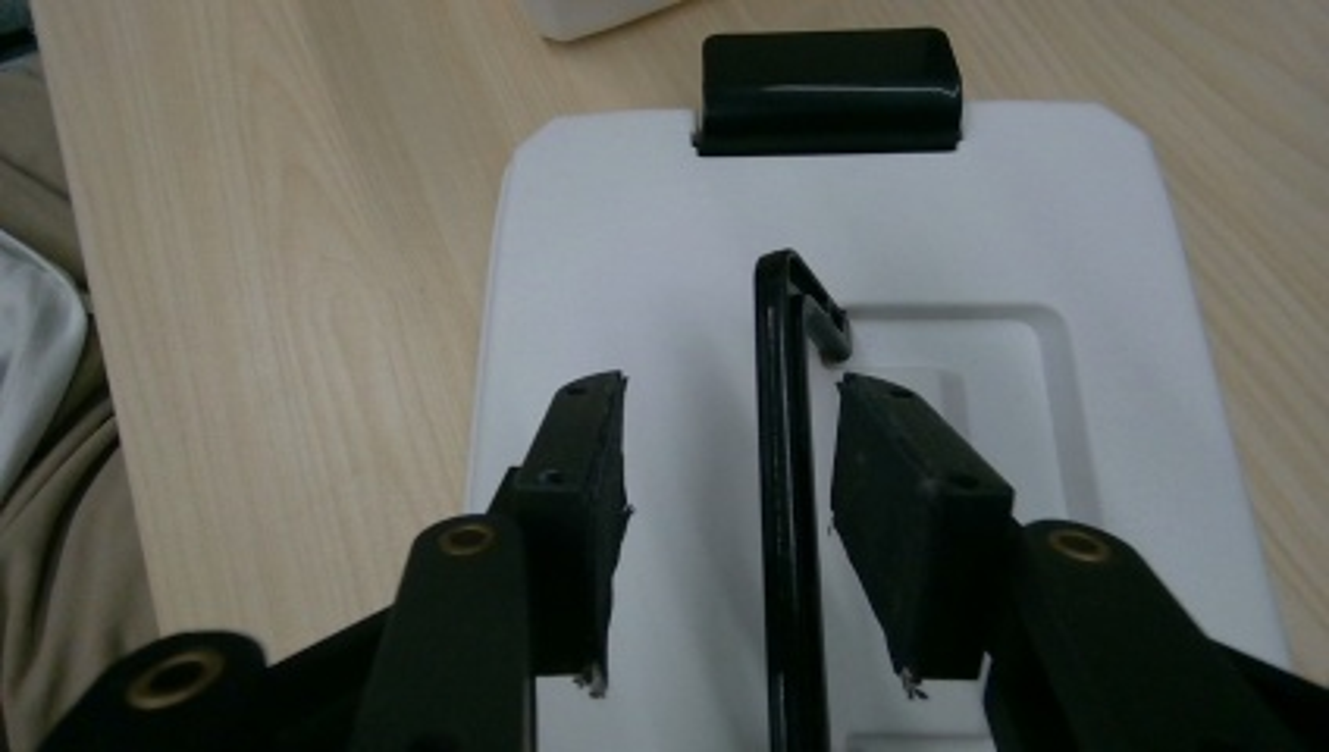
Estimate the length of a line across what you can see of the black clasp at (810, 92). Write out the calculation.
Real span: about 6.6 cm
Edge pixels: (702, 95), (959, 89)
Span in pixels = sqrt((959 - 702)^2 + (95 - 89)^2) = 257 px
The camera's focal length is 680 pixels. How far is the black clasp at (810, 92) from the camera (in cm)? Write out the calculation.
Distance = focal length * real span / span in pixels = 680 * 6.6 / 257 = 17.5 cm
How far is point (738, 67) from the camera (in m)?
0.182
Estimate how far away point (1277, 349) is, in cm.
19.2
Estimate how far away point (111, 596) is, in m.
0.262
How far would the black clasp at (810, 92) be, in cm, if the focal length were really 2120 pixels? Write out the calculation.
Distance = focal length * real span / span in pixels = 2120 * 6.6 / 257 = 54.4 cm
